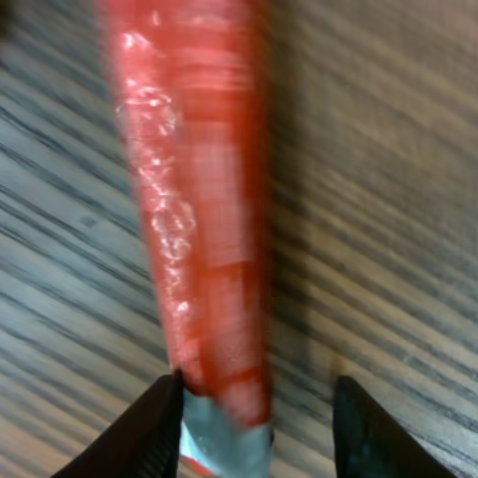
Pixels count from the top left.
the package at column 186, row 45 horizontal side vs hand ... left
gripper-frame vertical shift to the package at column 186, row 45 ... up 2.8 inches
